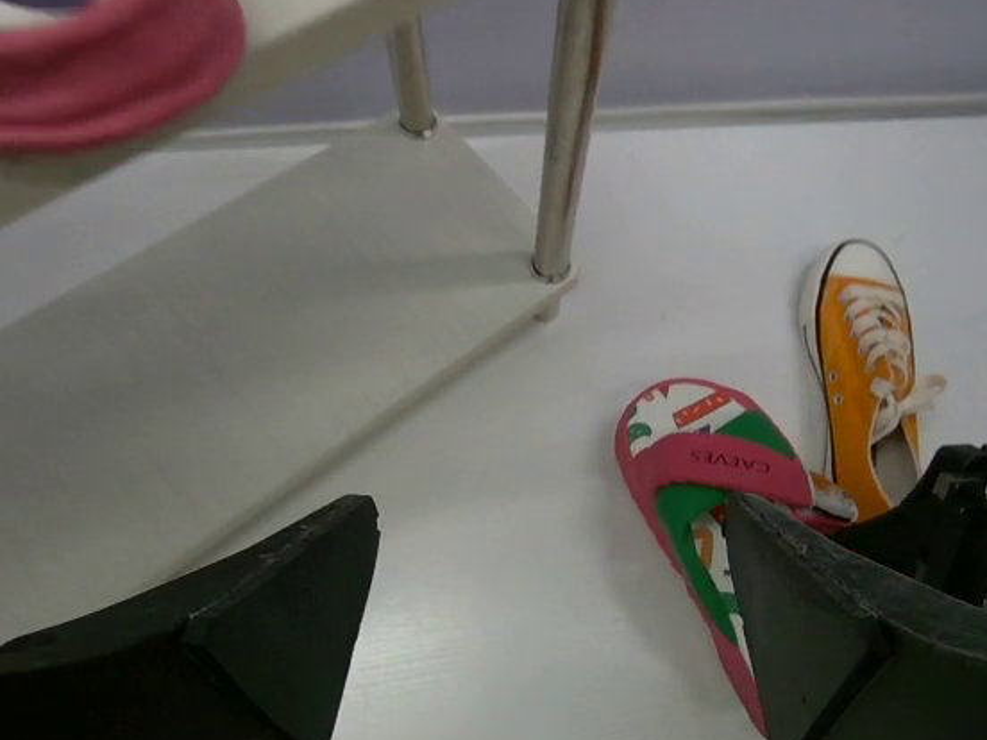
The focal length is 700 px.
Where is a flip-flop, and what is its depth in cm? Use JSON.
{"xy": [698, 442], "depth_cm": 43.7}
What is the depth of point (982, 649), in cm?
6.5
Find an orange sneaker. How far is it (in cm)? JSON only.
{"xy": [855, 313], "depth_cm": 53.0}
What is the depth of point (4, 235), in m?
0.535
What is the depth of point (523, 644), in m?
0.477
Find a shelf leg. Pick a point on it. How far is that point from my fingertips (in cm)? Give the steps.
Where the fingertips would meet: pixel (549, 506), depth ≈ 14.9 cm
Shelf leg: pixel (574, 45), depth ≈ 31.7 cm
Forward = object depth - fingertip depth = 31.7 - 14.9 = 16.8 cm
Right of the fingertips ≈ 0.5 cm
Down from the fingertips ≈ -19.2 cm
Distance = sqrt(forward^2 + right^2 + down^2) = sqrt(16.8^2 + 0.5^2 + (-19.2)^2) = 25.5 cm
